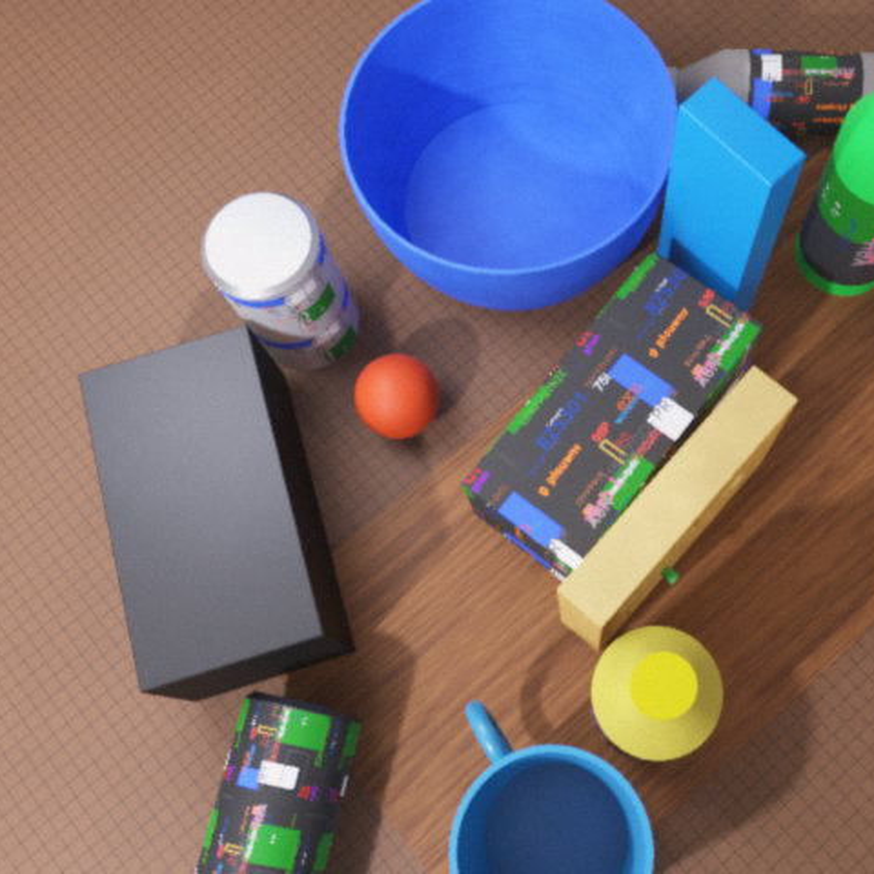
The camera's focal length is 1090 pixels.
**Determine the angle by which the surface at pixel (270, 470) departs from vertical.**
89 deg

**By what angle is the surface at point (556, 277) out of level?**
88 deg

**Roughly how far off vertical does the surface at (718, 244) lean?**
0 deg

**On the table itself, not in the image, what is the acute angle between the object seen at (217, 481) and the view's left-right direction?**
74 deg

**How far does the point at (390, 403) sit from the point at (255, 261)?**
11.3 centimeters

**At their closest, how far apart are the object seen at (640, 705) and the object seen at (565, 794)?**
1.0 centimeters

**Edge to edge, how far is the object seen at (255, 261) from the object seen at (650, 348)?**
13.3 centimeters

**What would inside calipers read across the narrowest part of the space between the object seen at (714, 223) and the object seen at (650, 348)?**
1.2 centimeters

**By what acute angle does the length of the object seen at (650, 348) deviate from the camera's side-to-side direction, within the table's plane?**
51 deg

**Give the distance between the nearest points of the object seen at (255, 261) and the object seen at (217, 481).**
0.5 centimeters

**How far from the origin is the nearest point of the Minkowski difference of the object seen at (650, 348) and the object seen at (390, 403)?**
5.4 centimeters

